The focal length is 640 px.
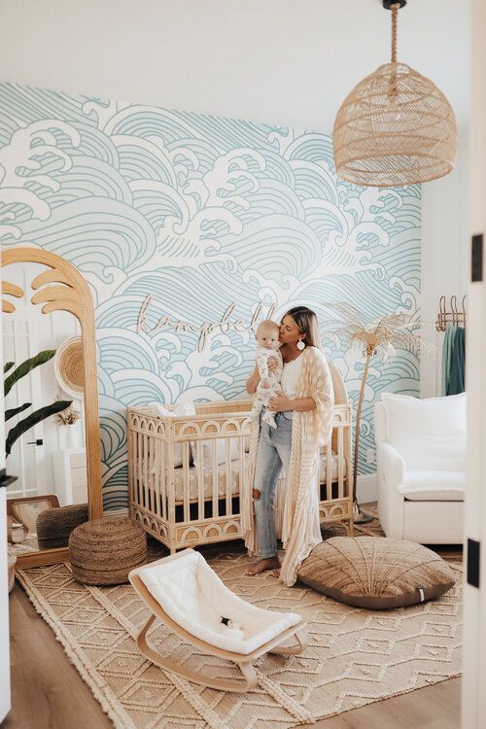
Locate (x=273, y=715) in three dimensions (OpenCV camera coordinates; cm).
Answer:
(10, 116, 213)

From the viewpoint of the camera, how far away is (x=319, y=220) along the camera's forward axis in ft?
16.1

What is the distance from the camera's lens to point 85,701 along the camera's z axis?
87.3 inches

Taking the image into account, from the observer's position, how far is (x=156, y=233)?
168 inches

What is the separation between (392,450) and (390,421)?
0.26 m

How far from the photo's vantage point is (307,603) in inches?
120

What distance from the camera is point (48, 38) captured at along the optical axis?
10.6ft

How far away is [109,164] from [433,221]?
267 centimetres

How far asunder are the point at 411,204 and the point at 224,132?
1.76m

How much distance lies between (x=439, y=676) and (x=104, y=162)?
11.1 ft

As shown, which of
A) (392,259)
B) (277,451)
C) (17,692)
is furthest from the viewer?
(392,259)

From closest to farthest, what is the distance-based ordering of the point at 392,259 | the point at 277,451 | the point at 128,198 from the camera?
the point at 277,451 < the point at 128,198 < the point at 392,259

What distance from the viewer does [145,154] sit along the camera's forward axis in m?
4.21

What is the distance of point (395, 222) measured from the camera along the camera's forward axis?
524cm

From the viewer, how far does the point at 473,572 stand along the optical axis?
116 centimetres

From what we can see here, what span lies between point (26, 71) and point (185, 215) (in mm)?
1278

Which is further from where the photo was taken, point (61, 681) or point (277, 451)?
point (277, 451)

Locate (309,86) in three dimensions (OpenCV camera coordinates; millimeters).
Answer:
(406, -1698, 3928)

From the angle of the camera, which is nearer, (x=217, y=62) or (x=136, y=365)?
(x=217, y=62)

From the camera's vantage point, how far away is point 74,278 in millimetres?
3834

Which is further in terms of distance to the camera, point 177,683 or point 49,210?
point 49,210

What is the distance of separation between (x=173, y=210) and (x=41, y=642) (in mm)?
2770

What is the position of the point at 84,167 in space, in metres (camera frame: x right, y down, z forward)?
(-0.99, -1.23, 4.03)
